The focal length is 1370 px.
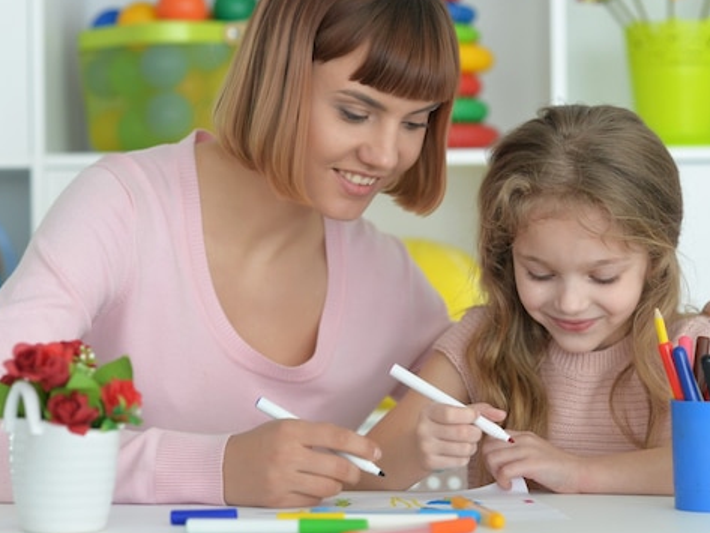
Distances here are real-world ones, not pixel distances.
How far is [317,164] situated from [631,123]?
14.0 inches

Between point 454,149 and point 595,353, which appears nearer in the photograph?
point 595,353

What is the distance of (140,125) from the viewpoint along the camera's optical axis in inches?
97.7

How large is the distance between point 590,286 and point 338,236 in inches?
15.9

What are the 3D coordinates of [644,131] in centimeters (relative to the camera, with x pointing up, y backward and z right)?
(15, -154, 33)

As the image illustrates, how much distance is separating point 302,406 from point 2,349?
453 mm

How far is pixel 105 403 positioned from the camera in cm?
104

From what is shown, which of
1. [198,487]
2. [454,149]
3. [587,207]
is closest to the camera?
[198,487]

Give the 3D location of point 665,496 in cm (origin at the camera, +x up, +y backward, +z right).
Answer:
(-21, -124, 28)

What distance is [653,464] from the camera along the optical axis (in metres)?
1.28

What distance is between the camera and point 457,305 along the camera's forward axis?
2358mm

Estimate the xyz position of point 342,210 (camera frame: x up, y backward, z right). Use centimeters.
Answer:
(6, -154, -1)

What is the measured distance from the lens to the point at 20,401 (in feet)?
3.45

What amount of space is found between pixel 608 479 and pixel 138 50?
59.0 inches

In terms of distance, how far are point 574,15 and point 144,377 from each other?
147cm

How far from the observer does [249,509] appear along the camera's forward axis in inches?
45.6

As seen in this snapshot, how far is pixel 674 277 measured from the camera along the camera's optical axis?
1499 millimetres

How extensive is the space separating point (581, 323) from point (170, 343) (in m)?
0.48

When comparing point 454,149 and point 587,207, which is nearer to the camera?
point 587,207

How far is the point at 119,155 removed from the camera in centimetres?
165

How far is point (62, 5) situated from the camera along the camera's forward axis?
264 cm

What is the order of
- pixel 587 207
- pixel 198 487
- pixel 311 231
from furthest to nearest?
1. pixel 311 231
2. pixel 587 207
3. pixel 198 487

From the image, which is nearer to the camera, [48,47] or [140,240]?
[140,240]
